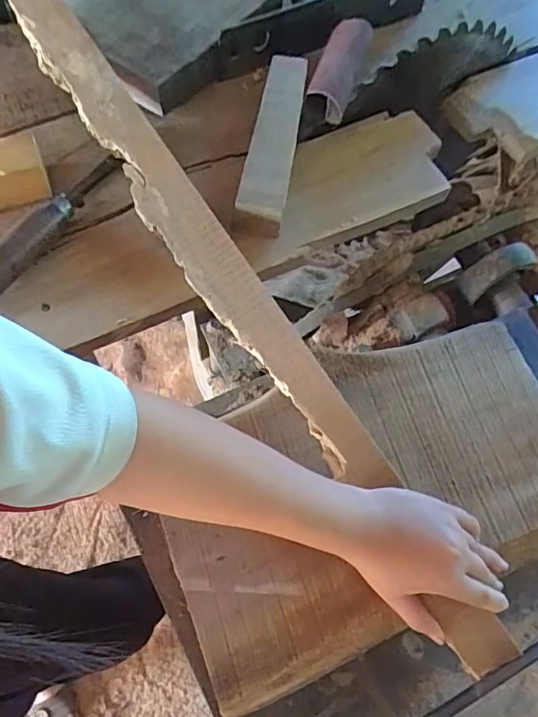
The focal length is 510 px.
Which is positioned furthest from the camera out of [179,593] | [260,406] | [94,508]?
[94,508]

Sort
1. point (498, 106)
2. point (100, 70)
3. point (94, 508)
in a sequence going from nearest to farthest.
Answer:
point (100, 70)
point (498, 106)
point (94, 508)

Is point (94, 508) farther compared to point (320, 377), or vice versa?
point (94, 508)

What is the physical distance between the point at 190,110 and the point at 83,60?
0.110 meters

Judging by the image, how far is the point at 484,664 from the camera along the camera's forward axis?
1.183 feet

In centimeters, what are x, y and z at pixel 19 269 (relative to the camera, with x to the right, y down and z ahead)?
(-22.7, -7.6, 47.5)

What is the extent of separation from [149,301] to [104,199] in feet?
0.391

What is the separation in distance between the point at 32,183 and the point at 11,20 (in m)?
0.266

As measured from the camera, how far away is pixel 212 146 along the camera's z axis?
0.579m

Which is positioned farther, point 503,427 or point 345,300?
point 345,300

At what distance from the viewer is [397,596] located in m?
0.361

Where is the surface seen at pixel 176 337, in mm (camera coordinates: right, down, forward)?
(-221, -38, 1220)

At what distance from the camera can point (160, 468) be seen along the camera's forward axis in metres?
0.276

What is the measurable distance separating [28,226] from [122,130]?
12.7cm

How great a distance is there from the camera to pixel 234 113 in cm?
59.0

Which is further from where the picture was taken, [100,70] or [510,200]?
[510,200]

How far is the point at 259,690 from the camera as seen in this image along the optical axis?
352 mm

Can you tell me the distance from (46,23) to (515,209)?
21.11 inches

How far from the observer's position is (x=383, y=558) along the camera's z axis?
0.349 metres

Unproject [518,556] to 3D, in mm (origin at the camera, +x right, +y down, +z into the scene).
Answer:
(213, 173, 426)

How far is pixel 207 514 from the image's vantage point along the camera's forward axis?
1.020 ft

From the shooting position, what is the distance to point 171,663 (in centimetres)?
98.7

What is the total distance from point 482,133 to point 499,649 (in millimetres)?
516
